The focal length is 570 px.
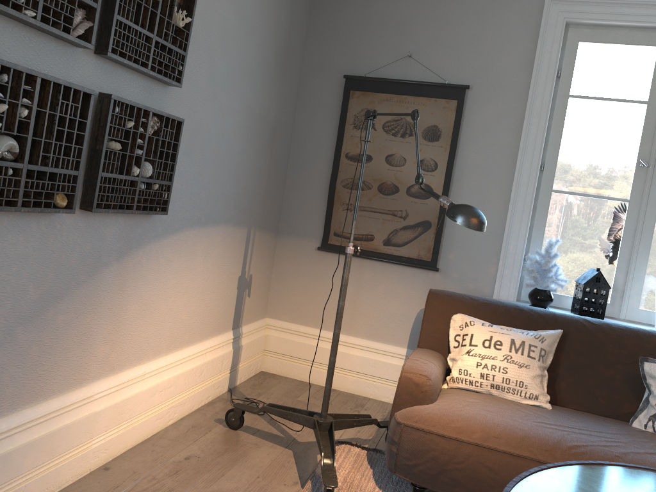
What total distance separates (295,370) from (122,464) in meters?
1.56

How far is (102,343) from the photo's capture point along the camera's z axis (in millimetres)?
2246

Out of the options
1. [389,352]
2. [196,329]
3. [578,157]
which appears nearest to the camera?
[196,329]

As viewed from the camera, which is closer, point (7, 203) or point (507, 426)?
point (7, 203)

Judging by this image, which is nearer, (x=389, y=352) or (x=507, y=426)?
(x=507, y=426)

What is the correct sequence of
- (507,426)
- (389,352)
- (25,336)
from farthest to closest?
(389,352)
(507,426)
(25,336)

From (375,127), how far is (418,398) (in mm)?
1810

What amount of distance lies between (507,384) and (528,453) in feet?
1.54

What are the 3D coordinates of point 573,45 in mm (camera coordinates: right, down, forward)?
(1427, -1141, 3299)

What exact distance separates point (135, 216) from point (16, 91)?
0.79 m

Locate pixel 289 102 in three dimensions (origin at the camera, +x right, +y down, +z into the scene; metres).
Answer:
(-0.25, -0.90, 3.63)

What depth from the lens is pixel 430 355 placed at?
2.74 metres

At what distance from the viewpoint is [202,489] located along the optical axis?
7.36 feet

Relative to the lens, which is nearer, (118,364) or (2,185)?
(2,185)

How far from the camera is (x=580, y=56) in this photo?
10.8 ft

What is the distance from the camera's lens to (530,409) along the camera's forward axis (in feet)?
8.12

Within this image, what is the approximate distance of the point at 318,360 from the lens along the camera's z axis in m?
3.72

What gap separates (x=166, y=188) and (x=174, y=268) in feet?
1.47

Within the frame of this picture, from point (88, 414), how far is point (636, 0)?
3.43 m

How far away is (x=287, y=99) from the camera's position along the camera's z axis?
360 centimetres

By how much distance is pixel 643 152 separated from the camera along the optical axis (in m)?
3.21

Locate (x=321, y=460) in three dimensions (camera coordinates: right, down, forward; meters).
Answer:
(-0.02, 0.89, 2.31)

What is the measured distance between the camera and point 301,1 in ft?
11.6
